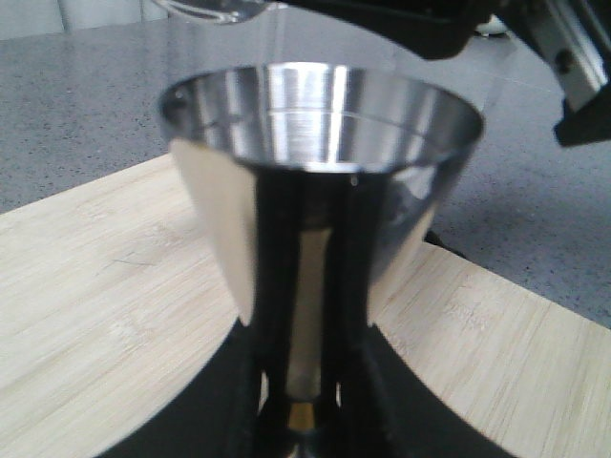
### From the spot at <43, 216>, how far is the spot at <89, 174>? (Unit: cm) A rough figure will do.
7 centimeters

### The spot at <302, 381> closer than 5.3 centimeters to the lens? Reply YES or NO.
NO

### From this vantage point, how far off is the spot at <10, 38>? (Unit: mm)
514 millimeters

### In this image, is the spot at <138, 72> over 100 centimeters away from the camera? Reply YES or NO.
NO

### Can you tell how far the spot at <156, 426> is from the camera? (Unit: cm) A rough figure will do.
6 centimeters

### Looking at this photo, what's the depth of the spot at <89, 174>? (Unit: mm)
312 millimeters

